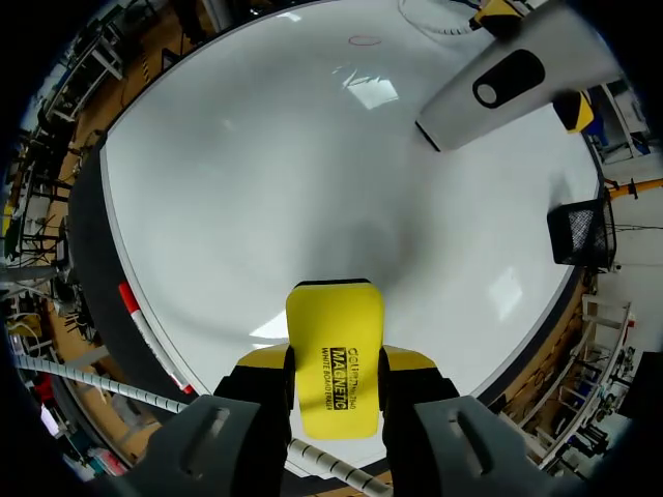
Prompt: Please report the distance between the lens and the yellow eraser at (334, 357).
Response: It's about 9.4 centimeters away.

Prompt: Based on this photo, what's the distance between the surface at (213, 350) and the surface at (471, 312)?
Response: It comes to 24.6 centimeters.

Prompt: Need to know the nearer one: the surface at (382, 317) or the surface at (315, 194).
Response: Pretty sure it's the surface at (382, 317).

